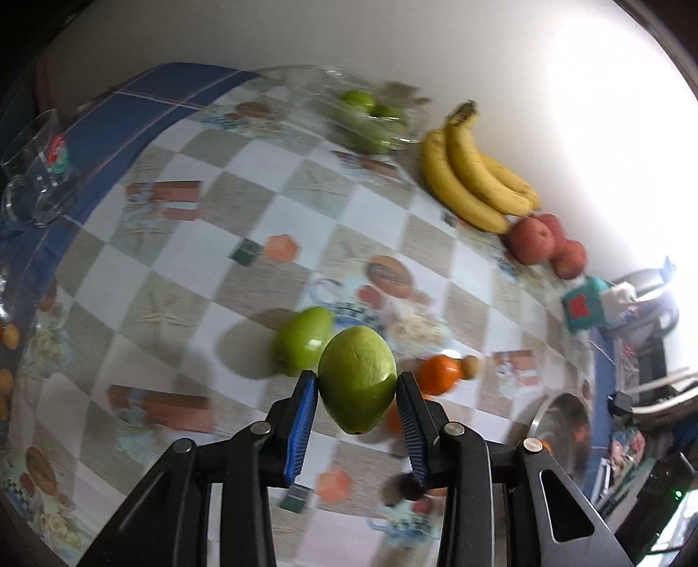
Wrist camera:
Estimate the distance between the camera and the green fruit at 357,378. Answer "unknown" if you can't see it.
108 mm
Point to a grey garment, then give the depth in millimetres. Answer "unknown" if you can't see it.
unknown
